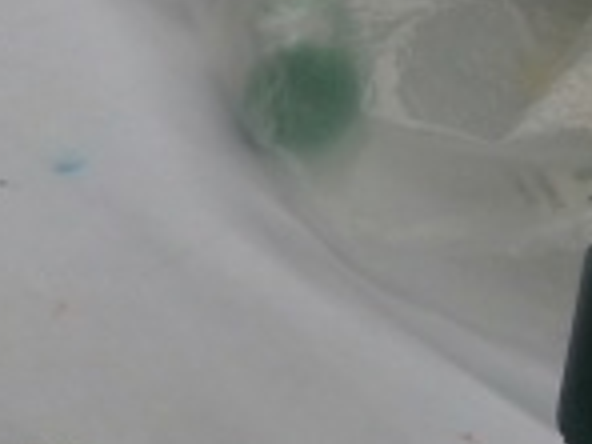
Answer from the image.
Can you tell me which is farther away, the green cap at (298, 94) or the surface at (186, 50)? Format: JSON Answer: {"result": "surface at (186, 50)"}
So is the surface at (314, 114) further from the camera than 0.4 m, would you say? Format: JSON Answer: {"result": false}
